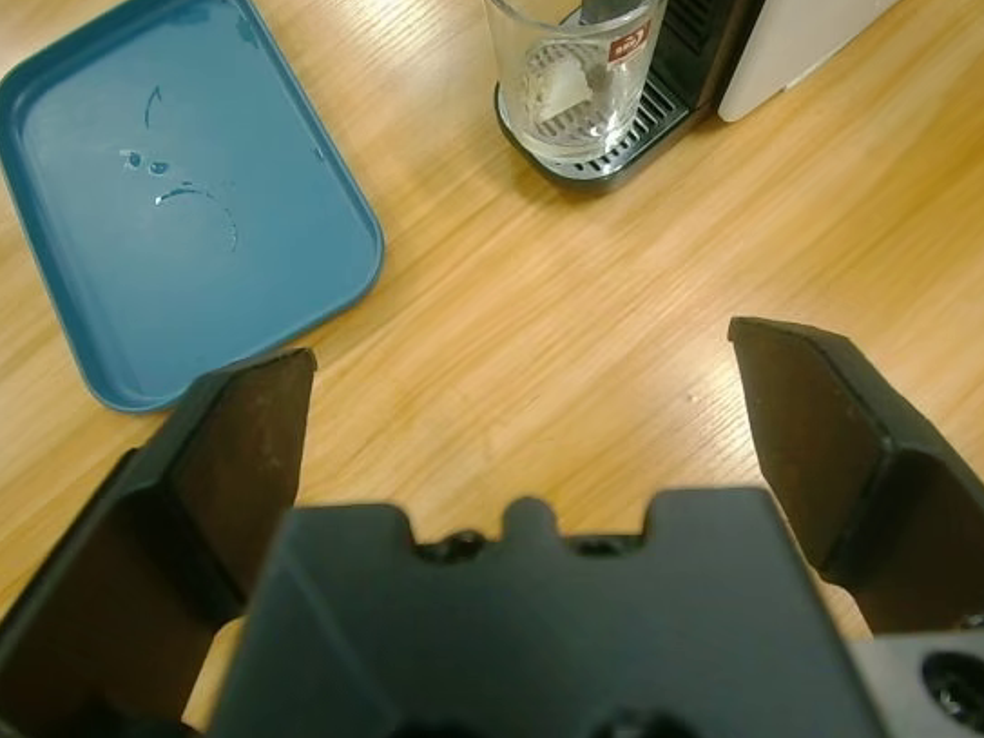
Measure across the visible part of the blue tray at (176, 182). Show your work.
Physical size ≈ 17.1 cm
Edge pixels: (38, 264), (314, 111)
Apparent size = sqrt((314 - 38)^2 + (264 - 111)^2) = 316 px
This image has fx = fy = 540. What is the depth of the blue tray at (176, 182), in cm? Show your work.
Depth = focal length * physical size / apparent size = 540 * 17.1 / 316 = 29.2 cm
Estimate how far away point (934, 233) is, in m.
0.276
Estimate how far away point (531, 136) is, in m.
0.255
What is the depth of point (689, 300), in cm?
27.6
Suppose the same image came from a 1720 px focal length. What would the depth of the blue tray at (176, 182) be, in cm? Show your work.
Depth = focal length * physical size / apparent size = 1720 * 17.1 / 316 = 93.1 cm
